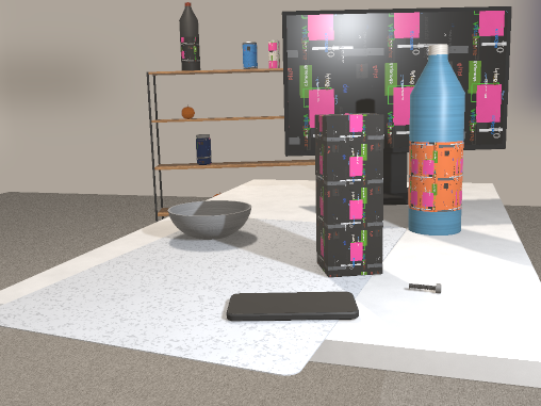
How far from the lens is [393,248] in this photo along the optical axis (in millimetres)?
873

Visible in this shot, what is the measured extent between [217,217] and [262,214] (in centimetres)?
25.4

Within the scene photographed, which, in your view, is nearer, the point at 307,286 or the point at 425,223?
the point at 307,286

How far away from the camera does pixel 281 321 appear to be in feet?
1.963

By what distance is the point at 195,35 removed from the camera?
2.599m

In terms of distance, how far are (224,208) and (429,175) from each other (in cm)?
36.7

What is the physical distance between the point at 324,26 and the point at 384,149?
30.3cm

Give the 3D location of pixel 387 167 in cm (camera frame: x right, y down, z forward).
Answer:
(26.6, -8.0, 129.6)

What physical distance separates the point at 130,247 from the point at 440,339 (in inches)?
21.45

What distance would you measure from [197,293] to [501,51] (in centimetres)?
93.5

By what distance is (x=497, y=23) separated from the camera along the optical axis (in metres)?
1.244

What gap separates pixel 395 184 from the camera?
1.305 m

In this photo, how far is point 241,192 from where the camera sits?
1443 mm

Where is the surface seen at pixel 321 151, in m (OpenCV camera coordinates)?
(0.066, -0.067, 0.741)

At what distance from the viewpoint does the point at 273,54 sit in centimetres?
264.6

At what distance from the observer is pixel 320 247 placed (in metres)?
0.778

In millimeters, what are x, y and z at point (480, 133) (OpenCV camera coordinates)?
(476, -156, 1285)

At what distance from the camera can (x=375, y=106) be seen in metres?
1.259

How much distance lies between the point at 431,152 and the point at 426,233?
136 mm
